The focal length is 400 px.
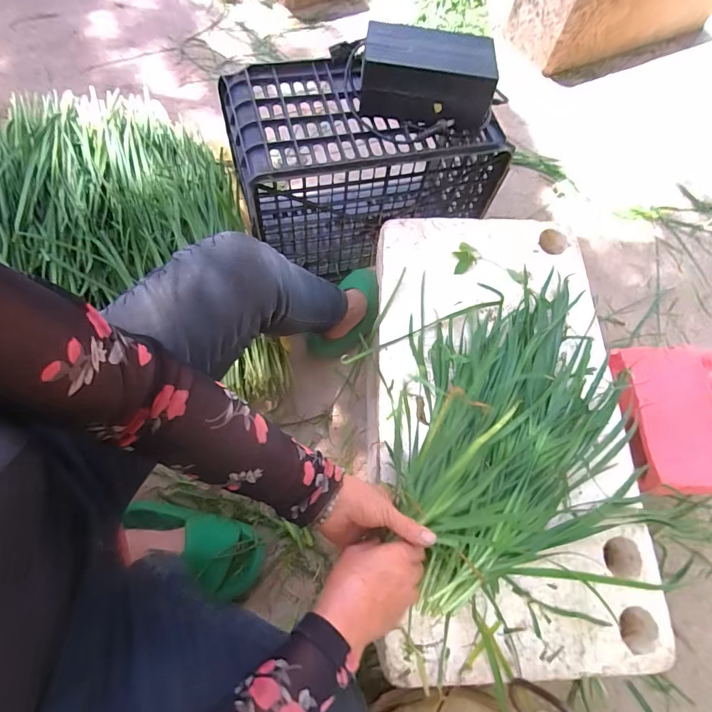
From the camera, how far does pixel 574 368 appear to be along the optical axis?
2.004 ft

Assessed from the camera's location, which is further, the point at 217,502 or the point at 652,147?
the point at 652,147

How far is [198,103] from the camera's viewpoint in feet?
3.576

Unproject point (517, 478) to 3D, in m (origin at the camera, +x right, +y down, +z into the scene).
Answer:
(0.203, 0.154, 0.505)

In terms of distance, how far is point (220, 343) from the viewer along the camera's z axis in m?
0.439

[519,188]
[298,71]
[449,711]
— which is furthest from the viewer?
[519,188]

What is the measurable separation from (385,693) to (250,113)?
944 mm

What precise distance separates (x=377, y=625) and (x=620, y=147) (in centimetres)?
168.2

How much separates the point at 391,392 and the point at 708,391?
0.609 m

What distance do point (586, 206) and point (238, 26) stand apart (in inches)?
46.01

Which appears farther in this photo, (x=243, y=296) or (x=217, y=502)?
(x=217, y=502)

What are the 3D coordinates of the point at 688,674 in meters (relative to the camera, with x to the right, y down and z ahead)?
(0.548, 0.526, 0.669)

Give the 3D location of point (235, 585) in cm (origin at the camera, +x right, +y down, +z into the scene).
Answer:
(-19.1, 36.3, 63.4)

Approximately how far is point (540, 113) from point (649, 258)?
2.141 ft

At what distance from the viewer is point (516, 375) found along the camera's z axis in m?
0.559

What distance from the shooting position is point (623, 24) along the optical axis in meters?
1.261

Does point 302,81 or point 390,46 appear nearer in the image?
point 390,46

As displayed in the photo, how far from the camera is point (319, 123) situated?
2.229ft

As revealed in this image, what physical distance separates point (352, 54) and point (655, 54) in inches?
54.55

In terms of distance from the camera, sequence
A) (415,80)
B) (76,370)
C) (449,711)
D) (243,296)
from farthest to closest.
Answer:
(415,80) > (449,711) > (243,296) > (76,370)

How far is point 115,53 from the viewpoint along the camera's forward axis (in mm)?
1096

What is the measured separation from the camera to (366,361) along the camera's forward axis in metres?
0.830

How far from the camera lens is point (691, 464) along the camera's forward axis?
2.233 feet
